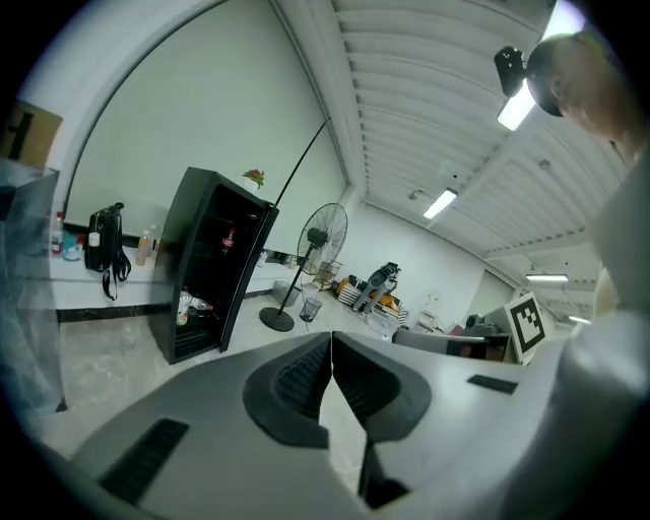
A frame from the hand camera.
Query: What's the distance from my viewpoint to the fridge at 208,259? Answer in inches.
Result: That's 34.8 in.
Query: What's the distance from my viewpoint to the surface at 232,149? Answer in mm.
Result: 968 mm or so.
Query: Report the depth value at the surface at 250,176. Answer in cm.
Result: About 71.2 cm.
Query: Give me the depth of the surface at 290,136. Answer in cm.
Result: The surface at 290,136 sits about 140.7 cm away.
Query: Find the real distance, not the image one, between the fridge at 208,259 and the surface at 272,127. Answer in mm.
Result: They're about 1329 mm apart.
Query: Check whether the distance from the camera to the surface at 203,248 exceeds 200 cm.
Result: no
